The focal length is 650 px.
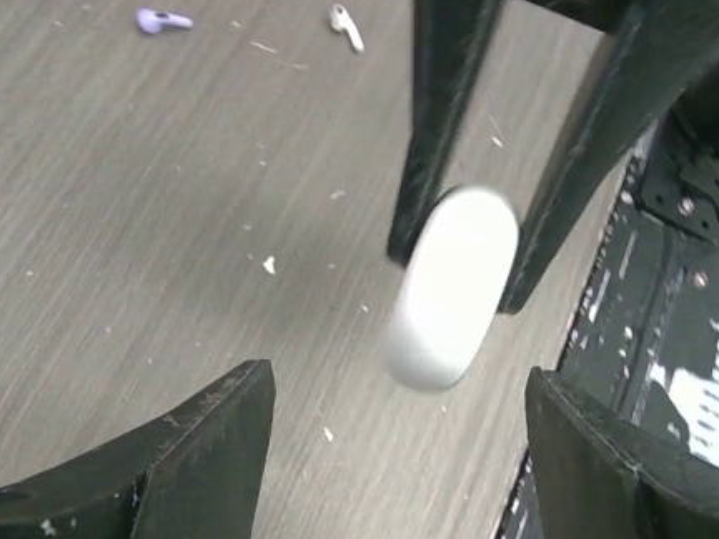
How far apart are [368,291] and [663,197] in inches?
9.25

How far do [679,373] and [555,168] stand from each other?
360 mm

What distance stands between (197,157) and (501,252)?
31.6 centimetres

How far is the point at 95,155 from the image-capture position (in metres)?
0.400

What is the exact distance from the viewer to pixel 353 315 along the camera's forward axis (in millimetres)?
400

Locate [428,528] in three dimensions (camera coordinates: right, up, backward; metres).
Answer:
(0.040, -0.149, -0.367)

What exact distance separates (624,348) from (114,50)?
0.384 m

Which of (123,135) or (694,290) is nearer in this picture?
(123,135)

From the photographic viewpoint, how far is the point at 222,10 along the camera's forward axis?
0.450m

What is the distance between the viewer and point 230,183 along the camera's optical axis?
0.411 m

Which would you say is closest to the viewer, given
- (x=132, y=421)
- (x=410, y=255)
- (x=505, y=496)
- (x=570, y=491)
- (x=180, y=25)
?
(x=570, y=491)

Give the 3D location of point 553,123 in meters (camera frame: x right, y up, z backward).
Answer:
(0.143, 0.107, -0.476)

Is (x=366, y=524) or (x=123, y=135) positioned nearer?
(x=366, y=524)

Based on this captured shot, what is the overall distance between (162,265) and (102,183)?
6.1 centimetres

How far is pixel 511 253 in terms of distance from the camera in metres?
0.134

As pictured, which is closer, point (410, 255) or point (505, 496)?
point (410, 255)

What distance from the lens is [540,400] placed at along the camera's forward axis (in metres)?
0.124

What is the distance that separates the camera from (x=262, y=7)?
1.500ft

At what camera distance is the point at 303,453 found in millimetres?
367

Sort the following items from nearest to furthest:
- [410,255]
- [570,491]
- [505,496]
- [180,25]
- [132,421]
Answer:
[570,491], [410,255], [132,421], [505,496], [180,25]

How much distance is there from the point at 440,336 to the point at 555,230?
0.033 metres

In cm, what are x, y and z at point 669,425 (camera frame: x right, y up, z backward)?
(20.6, -10.3, -41.3)

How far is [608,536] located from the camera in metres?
0.081
